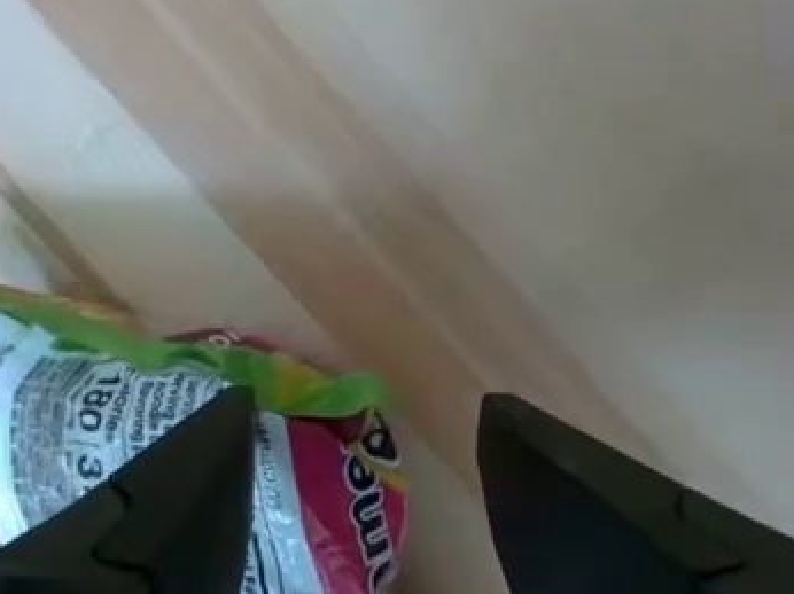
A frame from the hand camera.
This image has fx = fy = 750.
**Give the horizontal offset in the image from the fingertips to the green-edged food packet near (56, 411). Reply in plain English.**
Something like 2.1 in left.

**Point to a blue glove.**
I can't answer that: there isn't a blue glove in the photo.

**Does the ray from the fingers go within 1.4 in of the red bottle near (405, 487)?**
The camera can't see the red bottle from here.

